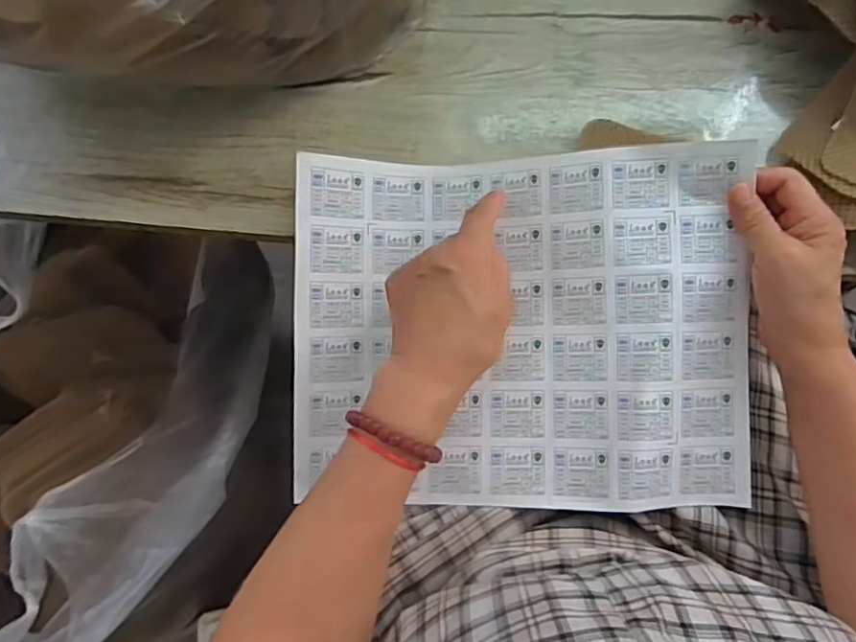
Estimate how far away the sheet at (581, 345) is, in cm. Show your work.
Edge pixels: (293, 325), (748, 325)
True span ≈ 32.1 cm
Span in the image = 748 − 293 = 455 px
Focal length ≈ 600 px
Depth = focal length × true span / span in the image = 600 × 32.1 / 455 = 42.3 cm
